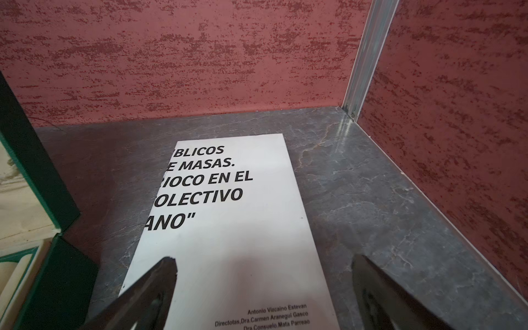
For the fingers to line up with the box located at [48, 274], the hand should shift fifteen centimetres left.
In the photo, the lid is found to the left of the gripper.
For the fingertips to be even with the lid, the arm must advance six centimetres.
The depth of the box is thirteen centimetres.
